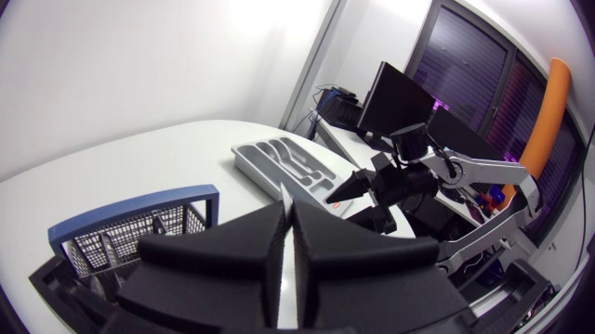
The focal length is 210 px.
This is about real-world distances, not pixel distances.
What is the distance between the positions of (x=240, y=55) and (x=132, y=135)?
0.542 meters

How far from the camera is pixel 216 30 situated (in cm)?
63.6

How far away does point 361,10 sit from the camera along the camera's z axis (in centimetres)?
173.7

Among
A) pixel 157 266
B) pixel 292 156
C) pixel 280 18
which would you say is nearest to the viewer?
pixel 157 266

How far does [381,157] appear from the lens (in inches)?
12.90

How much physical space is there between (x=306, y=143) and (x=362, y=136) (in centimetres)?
64.8

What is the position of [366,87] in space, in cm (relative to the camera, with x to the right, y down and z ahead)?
(81.6, -66.7, 203.1)

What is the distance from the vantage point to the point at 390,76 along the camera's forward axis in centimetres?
112.1

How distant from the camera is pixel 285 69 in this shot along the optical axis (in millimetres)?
1182

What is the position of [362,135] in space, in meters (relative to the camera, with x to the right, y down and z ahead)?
(0.544, -0.115, 1.496)

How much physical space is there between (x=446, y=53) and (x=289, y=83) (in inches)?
71.56

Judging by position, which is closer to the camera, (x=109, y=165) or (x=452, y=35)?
(x=109, y=165)

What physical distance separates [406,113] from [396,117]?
0.351ft

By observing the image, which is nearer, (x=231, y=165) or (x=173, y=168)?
(x=173, y=168)

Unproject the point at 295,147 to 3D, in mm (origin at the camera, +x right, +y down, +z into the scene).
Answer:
(25, -17, 813)

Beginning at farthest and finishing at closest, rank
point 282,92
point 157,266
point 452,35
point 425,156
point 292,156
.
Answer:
point 452,35 > point 282,92 > point 292,156 > point 425,156 > point 157,266

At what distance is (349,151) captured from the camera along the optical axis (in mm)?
1128

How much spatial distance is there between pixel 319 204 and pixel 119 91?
0.668 metres

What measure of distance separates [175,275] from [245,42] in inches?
36.24

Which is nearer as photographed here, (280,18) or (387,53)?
(280,18)

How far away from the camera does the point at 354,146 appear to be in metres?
1.252

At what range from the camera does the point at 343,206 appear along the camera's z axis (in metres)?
0.612

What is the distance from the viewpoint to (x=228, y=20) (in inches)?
25.72
